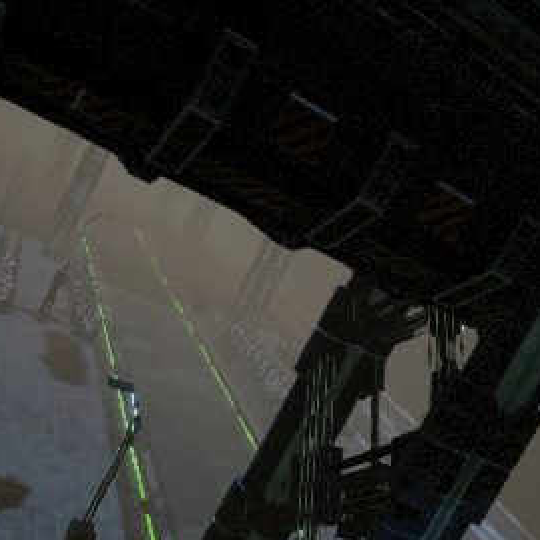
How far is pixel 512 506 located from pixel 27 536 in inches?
1156

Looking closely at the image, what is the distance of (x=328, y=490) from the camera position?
7166mm

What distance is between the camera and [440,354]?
6525 mm

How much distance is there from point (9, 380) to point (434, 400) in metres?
19.9

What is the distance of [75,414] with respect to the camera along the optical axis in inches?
897

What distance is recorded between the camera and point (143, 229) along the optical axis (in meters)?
66.4

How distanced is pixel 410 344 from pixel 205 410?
22322 millimetres

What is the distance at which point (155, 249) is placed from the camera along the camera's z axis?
196 feet

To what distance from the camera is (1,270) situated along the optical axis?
1249 inches

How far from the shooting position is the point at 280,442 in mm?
8597

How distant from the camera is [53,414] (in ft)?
72.4

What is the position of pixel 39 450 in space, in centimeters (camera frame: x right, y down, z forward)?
(-695, 544, 1965)

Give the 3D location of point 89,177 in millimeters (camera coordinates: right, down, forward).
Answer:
(-11387, -5901, 40750)

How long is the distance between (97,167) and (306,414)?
32910 mm

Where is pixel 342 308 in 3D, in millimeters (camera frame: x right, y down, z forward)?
(941, 480, 8264)

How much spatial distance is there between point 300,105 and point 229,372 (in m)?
34.9

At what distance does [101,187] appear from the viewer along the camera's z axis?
77122 mm
